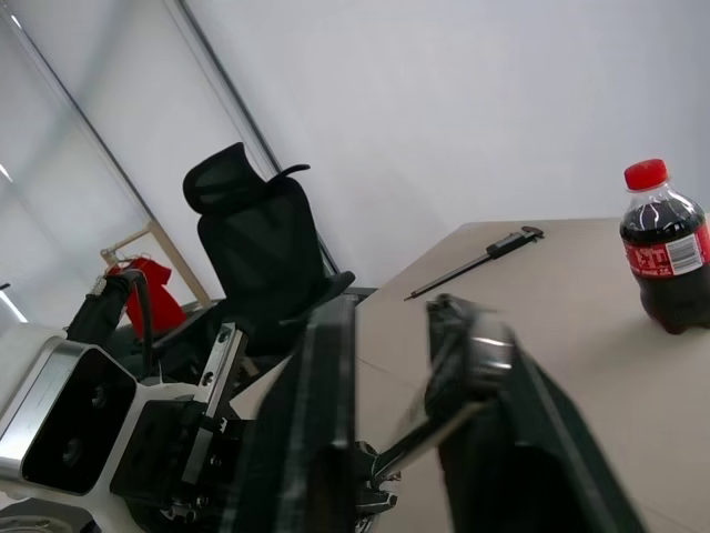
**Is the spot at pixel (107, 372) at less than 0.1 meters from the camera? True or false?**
False

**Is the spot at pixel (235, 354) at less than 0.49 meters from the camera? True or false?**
True

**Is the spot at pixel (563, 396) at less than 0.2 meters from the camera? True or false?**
True

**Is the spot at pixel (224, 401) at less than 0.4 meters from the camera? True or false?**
True

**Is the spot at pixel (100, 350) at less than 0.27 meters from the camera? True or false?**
True

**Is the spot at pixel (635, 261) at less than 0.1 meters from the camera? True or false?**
False

